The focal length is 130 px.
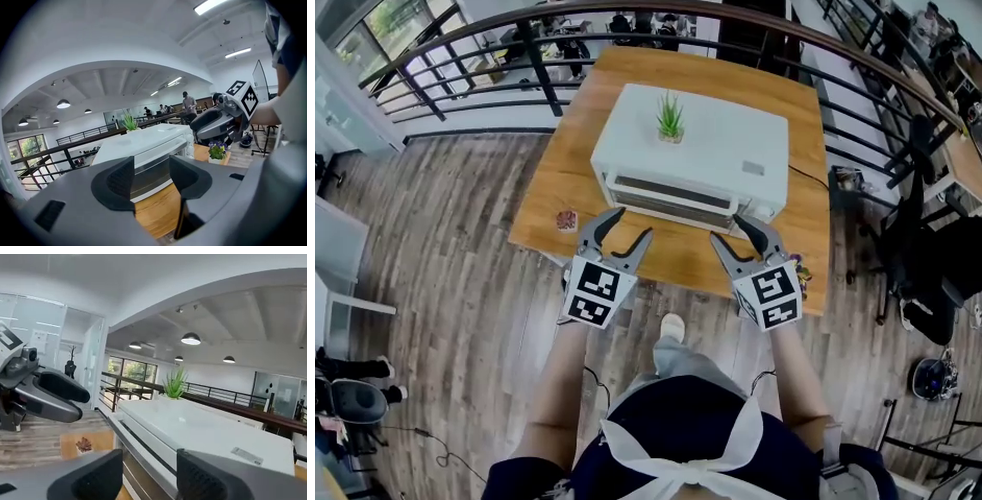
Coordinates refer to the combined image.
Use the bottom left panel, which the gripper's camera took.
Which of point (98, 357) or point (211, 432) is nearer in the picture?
point (211, 432)

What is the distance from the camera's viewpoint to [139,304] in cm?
207.6

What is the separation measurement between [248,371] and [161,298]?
199.34 inches

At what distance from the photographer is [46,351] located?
2.228 metres

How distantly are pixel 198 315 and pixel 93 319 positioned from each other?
10.002 feet

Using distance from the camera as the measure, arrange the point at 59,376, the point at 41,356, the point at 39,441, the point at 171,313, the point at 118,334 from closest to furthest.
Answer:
the point at 59,376
the point at 39,441
the point at 41,356
the point at 171,313
the point at 118,334

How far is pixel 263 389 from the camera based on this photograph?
454.2cm

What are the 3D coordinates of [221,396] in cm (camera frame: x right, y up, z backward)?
(312.7, -86.8, -551.8)

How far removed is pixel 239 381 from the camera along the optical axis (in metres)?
5.062

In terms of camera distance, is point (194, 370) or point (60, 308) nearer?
point (60, 308)

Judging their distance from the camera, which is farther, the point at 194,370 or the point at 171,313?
the point at 194,370

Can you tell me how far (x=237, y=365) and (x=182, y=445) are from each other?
615.2cm

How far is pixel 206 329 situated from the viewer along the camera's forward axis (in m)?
4.576

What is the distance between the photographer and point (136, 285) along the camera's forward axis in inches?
87.40

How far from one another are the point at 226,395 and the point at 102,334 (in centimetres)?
546.6

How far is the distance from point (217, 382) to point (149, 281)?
516.8 centimetres

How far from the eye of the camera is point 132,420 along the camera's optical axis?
0.300 m

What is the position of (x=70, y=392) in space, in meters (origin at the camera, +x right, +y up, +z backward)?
(-0.154, -0.027, -0.214)

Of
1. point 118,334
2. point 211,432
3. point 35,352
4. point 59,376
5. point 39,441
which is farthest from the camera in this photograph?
point 118,334

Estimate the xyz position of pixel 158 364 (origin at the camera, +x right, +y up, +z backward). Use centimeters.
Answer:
(22.1, 60.1, -602.0)

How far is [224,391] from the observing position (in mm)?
5460

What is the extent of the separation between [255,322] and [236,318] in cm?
65.9

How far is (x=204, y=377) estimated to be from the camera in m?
6.075
